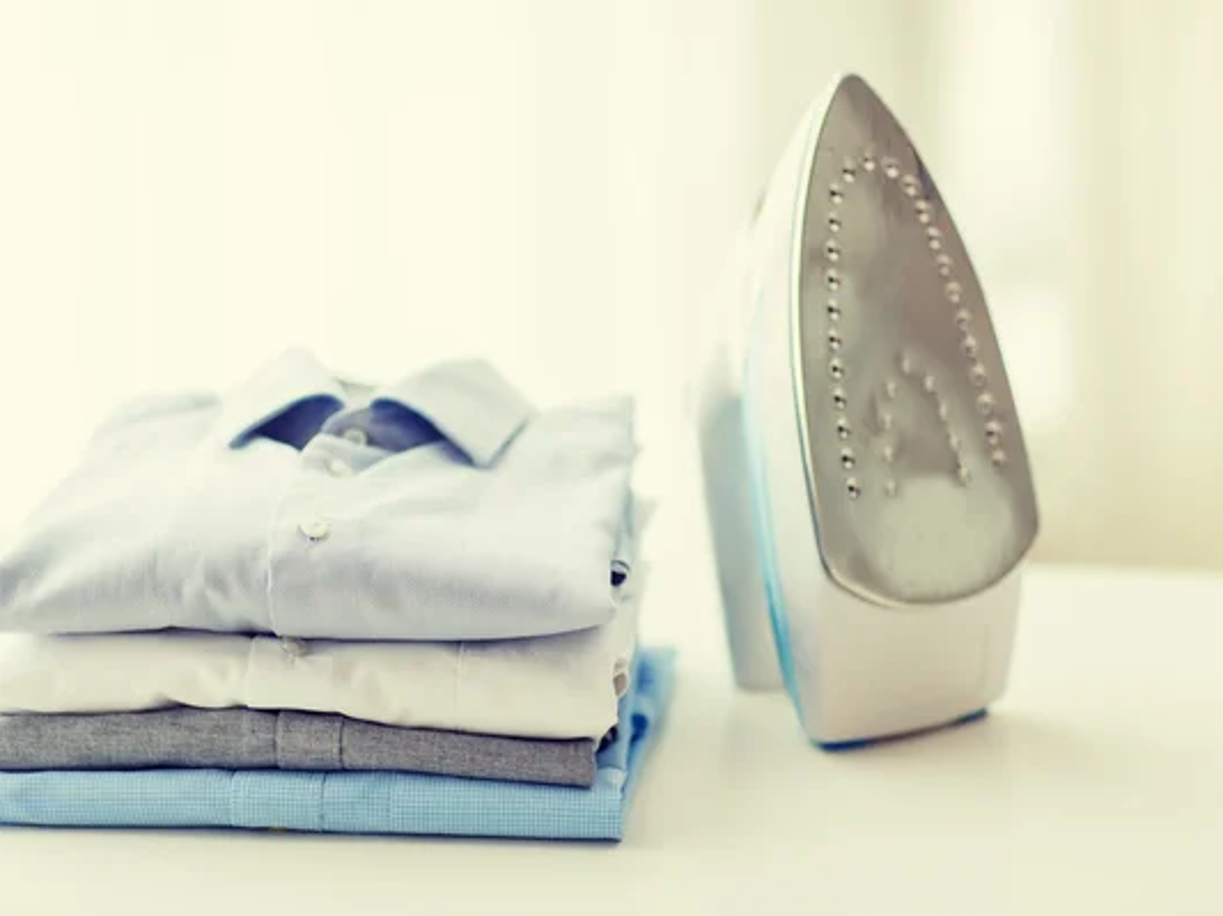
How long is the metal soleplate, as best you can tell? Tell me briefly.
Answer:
The longest visible dimension of the metal soleplate is 9.0 inches.
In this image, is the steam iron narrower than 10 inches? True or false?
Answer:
True.
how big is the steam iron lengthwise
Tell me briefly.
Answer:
The overall length of the steam iron works out to 11.2 inches.
